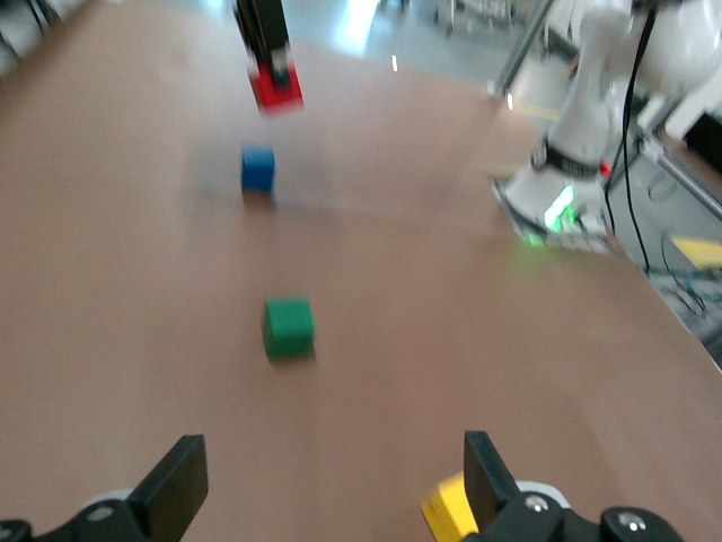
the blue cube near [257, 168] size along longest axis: 7.1 cm.
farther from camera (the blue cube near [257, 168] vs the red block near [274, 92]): The blue cube.
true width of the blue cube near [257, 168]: 4.9 cm.
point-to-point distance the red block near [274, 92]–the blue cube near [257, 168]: 14.2 cm.
